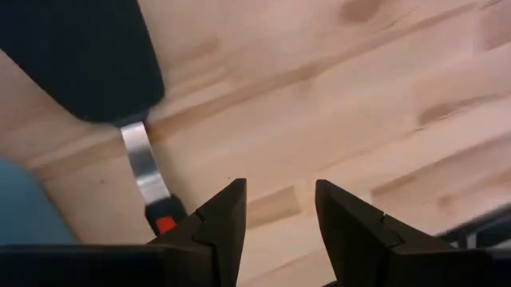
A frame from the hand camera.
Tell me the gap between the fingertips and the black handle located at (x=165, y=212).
approximately 0.109 metres
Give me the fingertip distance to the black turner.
approximately 0.136 metres
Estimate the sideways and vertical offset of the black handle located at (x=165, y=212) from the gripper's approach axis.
0.075 metres to the left, 0.052 metres down
